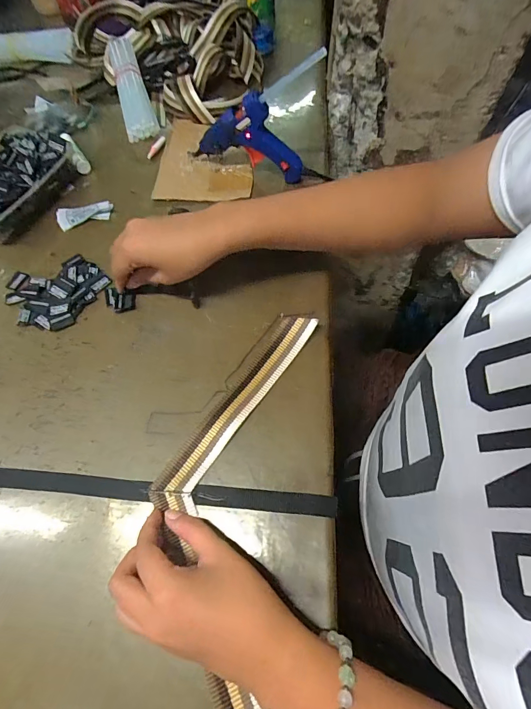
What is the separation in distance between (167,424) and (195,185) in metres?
0.32

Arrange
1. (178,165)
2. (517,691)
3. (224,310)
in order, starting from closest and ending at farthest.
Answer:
(517,691) → (224,310) → (178,165)

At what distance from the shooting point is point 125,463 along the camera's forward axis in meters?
0.32

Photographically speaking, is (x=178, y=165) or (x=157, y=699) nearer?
(x=157, y=699)

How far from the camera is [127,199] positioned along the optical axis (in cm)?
48.1

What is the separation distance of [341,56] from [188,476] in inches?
21.29

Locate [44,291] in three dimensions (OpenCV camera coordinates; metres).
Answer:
(-0.247, -0.071, 0.404)

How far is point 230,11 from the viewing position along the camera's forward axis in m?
0.58

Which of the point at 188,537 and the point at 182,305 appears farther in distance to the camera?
the point at 182,305

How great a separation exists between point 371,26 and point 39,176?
1.405 feet

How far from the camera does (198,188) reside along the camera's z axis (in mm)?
471

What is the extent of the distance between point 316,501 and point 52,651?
0.22 meters

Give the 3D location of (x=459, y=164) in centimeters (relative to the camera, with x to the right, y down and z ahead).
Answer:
(16.1, -15.7, 30.0)

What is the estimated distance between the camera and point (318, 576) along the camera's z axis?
274 mm

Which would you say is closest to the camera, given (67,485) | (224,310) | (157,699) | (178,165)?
(157,699)

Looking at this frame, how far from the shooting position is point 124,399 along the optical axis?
1.135 ft

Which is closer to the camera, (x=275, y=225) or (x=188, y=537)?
(x=188, y=537)

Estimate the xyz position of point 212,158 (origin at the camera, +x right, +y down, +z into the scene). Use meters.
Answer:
(-0.071, -0.264, 0.487)

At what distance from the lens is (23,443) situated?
0.33 meters

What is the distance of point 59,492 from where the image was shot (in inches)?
12.20

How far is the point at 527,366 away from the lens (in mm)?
174

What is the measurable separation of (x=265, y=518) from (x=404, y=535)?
10.5cm

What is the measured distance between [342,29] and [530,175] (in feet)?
1.12
